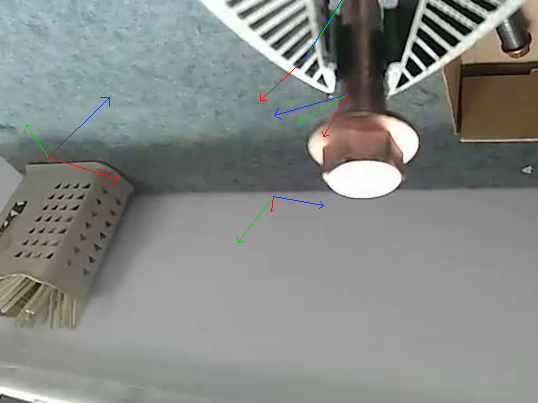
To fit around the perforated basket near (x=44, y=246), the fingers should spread 0.14 m.
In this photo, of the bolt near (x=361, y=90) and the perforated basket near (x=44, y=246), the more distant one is the perforated basket.
